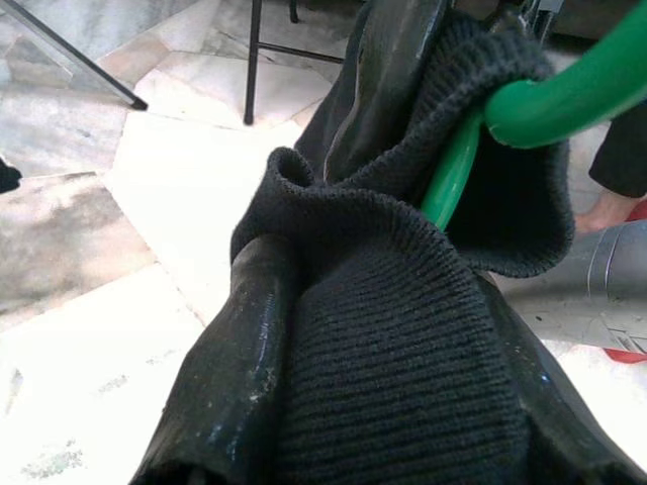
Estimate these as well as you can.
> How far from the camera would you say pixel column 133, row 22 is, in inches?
42.4 in
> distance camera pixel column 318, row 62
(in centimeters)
107.8 cm
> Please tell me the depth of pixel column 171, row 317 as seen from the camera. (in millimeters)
760 mm
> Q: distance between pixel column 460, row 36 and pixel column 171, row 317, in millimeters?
780 mm
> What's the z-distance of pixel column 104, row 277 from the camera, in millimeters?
780 mm
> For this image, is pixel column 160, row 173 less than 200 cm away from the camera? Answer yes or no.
yes
